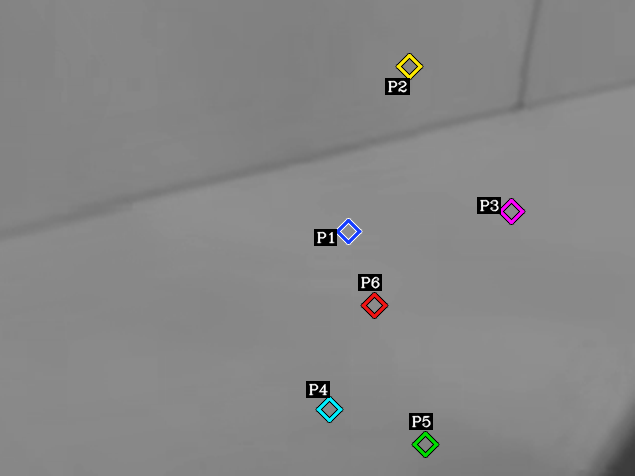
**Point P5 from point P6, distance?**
73mm

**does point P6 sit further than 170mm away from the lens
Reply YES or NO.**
YES

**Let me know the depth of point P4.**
337mm

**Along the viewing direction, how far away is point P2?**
522mm

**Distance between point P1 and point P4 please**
112mm

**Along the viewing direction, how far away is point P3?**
474mm

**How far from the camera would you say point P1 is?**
438mm

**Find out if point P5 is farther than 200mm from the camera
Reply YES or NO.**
YES

